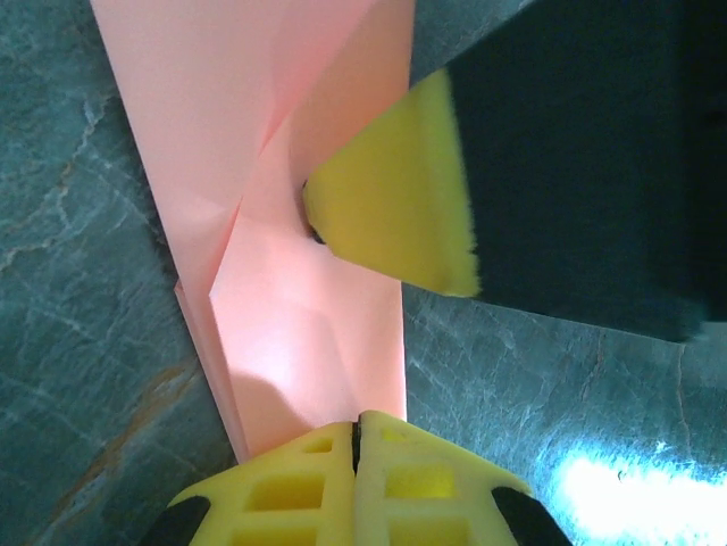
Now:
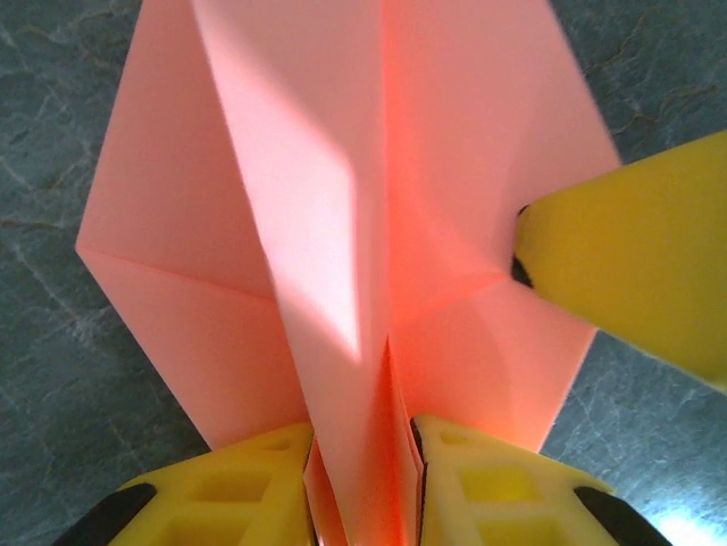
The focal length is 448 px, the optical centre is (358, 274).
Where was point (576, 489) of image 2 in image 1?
on the gripper
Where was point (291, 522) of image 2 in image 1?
on the gripper
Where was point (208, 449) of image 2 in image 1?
on the gripper
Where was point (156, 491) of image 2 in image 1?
on the gripper
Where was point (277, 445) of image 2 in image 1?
on the gripper
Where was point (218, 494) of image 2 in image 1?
on the gripper
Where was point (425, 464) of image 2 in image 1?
on the gripper
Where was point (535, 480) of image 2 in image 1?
on the gripper
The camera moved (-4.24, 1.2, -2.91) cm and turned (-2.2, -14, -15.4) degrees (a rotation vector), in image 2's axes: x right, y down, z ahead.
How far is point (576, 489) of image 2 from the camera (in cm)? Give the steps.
Same point in image 1: it moves with the camera, so can't triangulate
Estimated depth ≈ 6.2 cm
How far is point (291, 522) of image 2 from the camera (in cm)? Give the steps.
Same point in image 1: it moves with the camera, so can't triangulate
Estimated depth ≈ 6.3 cm
